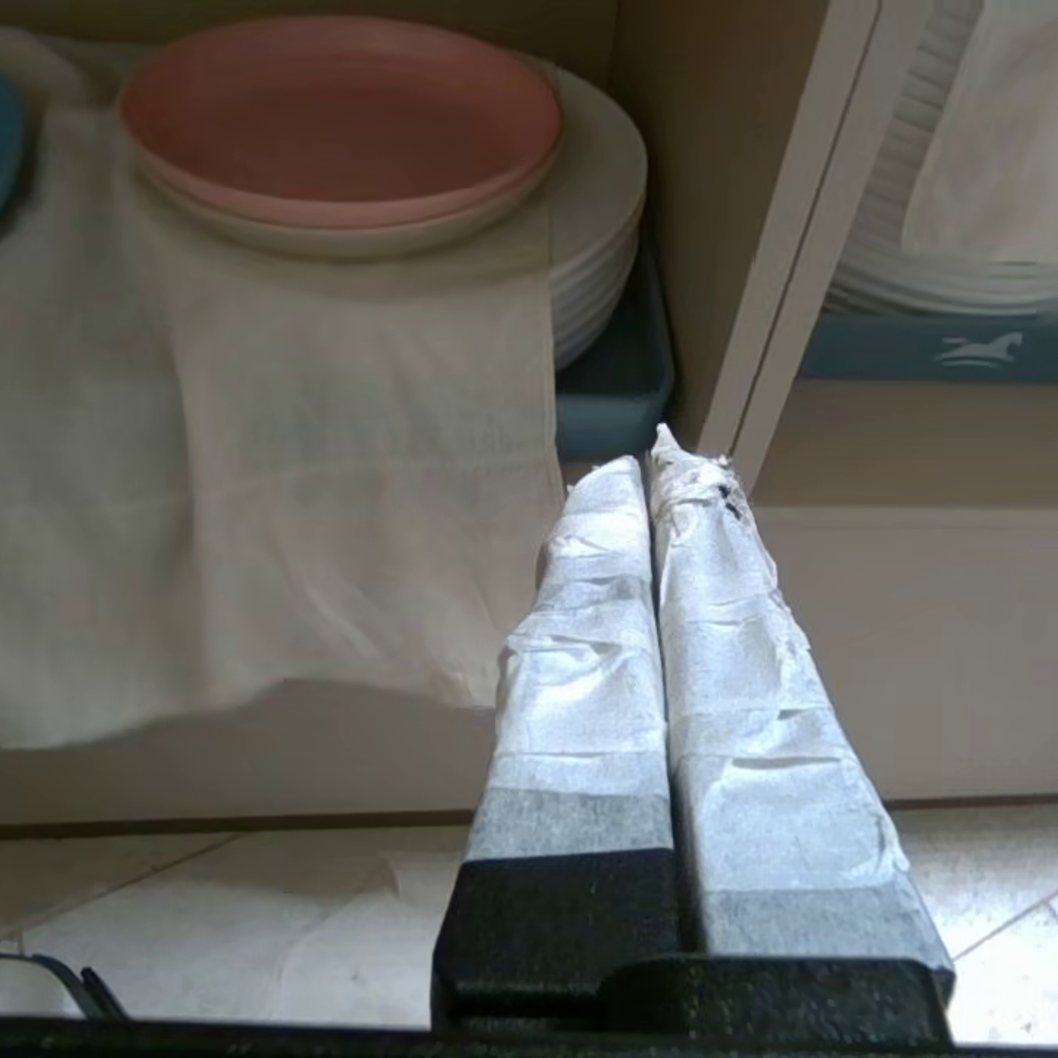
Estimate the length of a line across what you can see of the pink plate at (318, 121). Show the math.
Actual span ≈ 17.9 cm
Endpoints: (124, 121), (559, 121)
Apparent span = 559 - 124 = 435 px
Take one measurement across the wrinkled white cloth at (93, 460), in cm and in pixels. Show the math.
Actual span ≈ 29.0 cm
Endpoints: (93, 109), (93, 736)
Apparent span = 736 - 109 = 627 px
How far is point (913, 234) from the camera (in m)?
0.42
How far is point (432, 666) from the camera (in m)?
0.45
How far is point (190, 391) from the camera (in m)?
0.36
